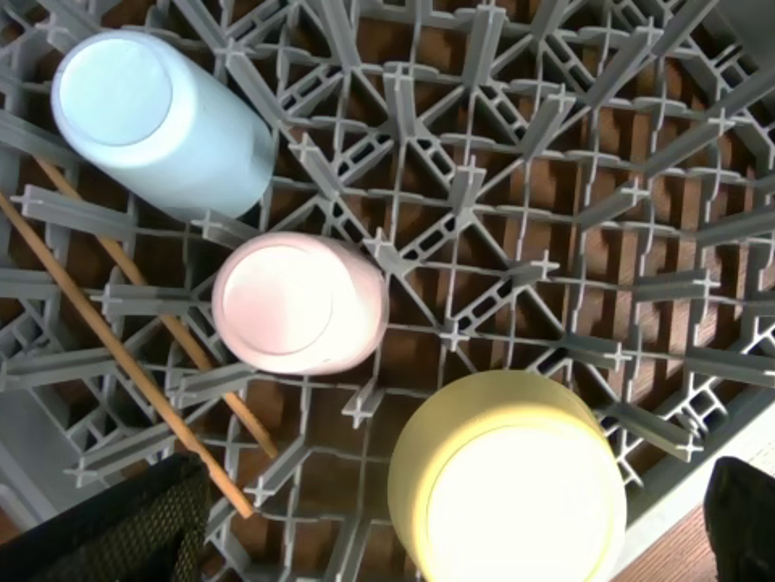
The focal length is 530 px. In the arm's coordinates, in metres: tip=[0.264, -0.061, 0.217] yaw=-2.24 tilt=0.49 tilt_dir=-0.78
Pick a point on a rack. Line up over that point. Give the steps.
Rack: at (670, 243)
Spot straight below the gripper: (434, 369)
Offset right in the image ≈ 0.150 m
Offset up in the image ≈ 0.079 m
Image right, in the arm's axes = (cos(yaw), sin(yaw)) = (cos(-2.24), sin(-2.24)) = (-0.620, -0.784)
Image up, in the arm's axes = (-sin(yaw), cos(yaw)) = (0.784, -0.620)
Move = offset right × image right + offset up × image up = 0.150 × (-0.620, -0.784) + 0.079 × (0.784, -0.620) = (-0.031, -0.167) m
New position = tip + move = (0.264, -0.061) + (-0.031, -0.167) = (0.233, -0.228) m
Distance to move = √((-0.031)² + (-0.167)²) = 0.170 m
Lined up to begin with (within 0.02 m)? 0.170 ≥ 0.02, so no
